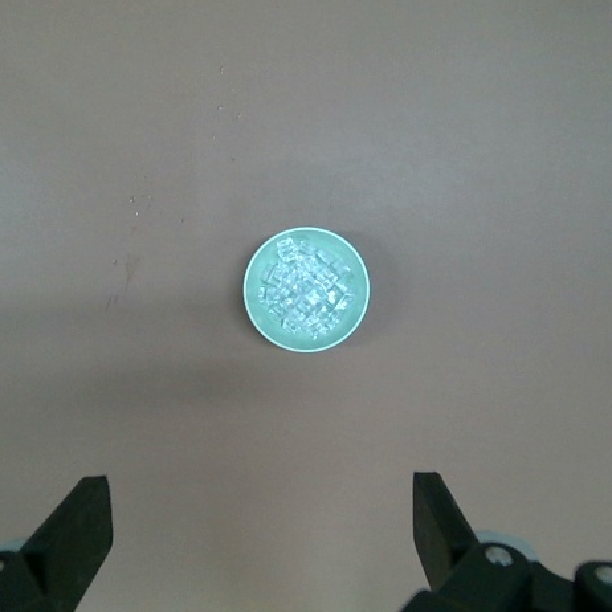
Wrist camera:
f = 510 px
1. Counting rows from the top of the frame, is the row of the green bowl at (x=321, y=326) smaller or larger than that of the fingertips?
smaller
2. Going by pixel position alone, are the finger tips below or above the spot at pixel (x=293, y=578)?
above
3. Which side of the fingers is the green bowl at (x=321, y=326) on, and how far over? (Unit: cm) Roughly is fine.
right by 4 centimeters
